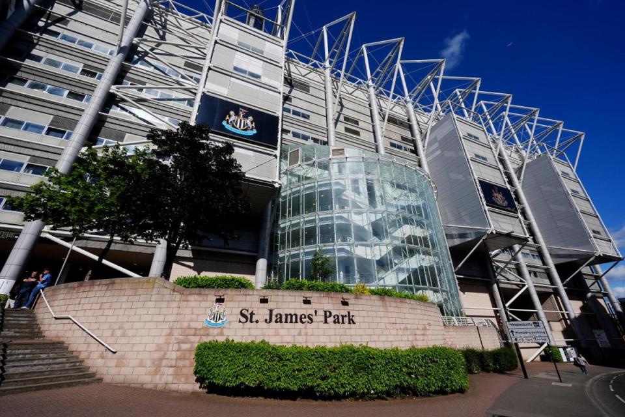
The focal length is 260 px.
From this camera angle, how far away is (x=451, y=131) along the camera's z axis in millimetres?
40844

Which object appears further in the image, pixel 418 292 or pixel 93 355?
pixel 418 292

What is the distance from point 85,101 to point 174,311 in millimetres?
25192

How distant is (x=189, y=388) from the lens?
945 cm

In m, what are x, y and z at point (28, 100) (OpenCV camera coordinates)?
(-24.01, -9.13, 22.11)

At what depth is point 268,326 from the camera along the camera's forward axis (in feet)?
36.0

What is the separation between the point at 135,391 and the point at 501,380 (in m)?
20.8

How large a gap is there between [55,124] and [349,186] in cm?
2580

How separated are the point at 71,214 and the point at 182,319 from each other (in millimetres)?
10000

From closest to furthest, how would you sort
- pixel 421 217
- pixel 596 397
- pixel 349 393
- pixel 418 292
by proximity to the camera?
pixel 349 393 < pixel 596 397 < pixel 418 292 < pixel 421 217

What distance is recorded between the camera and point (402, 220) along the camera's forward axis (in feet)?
74.8

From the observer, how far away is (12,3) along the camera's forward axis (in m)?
23.8

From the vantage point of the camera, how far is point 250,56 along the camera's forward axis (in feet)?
96.3

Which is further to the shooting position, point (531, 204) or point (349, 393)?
point (531, 204)

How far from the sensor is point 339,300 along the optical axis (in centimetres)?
1243

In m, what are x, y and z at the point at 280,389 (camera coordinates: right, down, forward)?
(-1.14, 6.50, 9.39)

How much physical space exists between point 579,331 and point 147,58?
6546cm

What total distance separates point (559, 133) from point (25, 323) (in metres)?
79.6

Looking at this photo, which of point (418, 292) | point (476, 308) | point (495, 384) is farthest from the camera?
point (476, 308)

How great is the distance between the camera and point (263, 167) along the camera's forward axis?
21672mm

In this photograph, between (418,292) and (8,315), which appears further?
(418,292)

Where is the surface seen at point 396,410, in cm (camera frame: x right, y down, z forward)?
(290, 695, 898)

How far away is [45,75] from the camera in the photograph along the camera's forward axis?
2375cm
